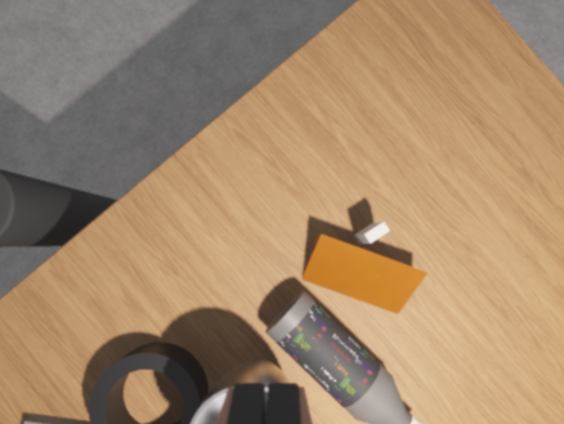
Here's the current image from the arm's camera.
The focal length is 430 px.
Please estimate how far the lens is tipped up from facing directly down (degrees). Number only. 4
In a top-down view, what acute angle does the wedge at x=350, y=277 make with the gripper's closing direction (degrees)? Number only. 19
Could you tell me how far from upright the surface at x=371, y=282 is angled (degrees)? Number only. 46
